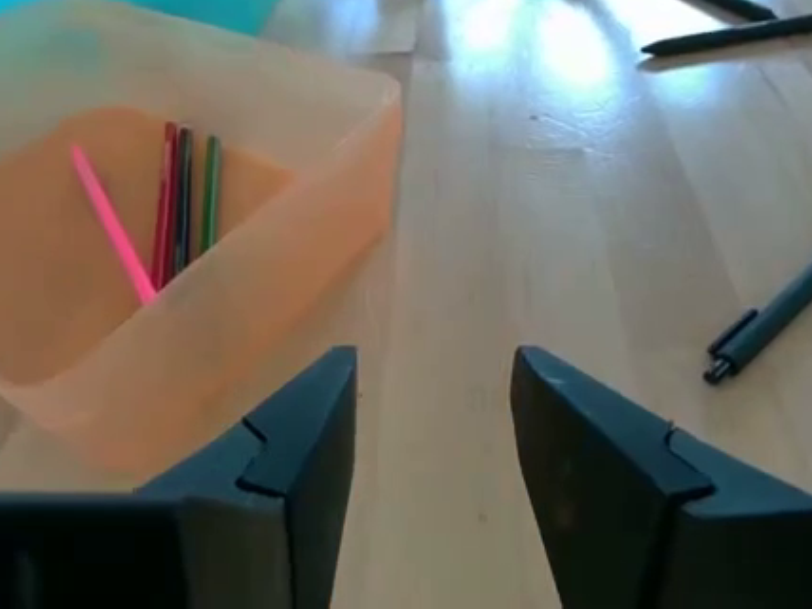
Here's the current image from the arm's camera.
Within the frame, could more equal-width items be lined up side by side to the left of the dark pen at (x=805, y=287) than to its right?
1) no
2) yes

2

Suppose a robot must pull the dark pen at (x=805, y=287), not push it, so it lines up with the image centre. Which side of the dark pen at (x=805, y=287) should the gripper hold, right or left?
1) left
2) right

1

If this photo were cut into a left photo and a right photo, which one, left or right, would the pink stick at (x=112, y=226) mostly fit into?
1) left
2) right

1

